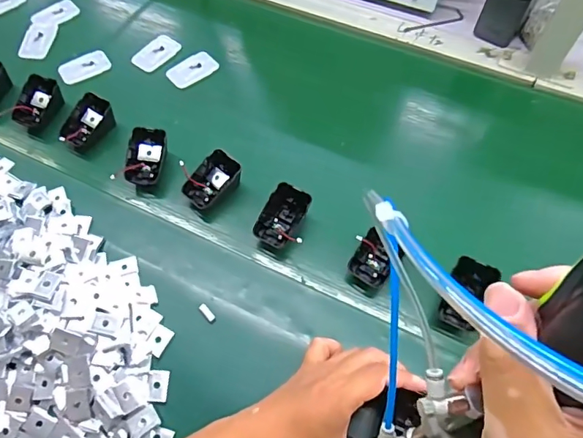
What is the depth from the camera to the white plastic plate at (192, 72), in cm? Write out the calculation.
Edges: (170, 82), (213, 58)
Actual span across the view ≈ 6.9 cm
Span in pixels = √((213 − 170)² + (82 − 58)²) = 49 px
Focal length ≈ 470 px
Distance from the camera = focal length × actual span ÷ span in pixels = 470 × 6.9 ÷ 49 = 66.2 cm
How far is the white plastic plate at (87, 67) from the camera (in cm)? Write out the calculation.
Edges: (60, 77), (108, 58)
Actual span across the view ≈ 7.4 cm
Span in pixels = √((108 − 60)² + (77 − 58)²) = 52 px
Distance from the camera = focal length × actual span ÷ span in pixels = 470 × 7.4 ÷ 52 = 66.9 cm
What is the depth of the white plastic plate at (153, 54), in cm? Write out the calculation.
Edges: (138, 67), (174, 40)
Actual span across the view ≈ 6.7 cm
Span in pixels = √((174 − 138)² + (67 − 40)²) = 45 px
Distance from the camera = focal length × actual span ÷ span in pixels = 470 × 6.7 ÷ 45 = 70.0 cm
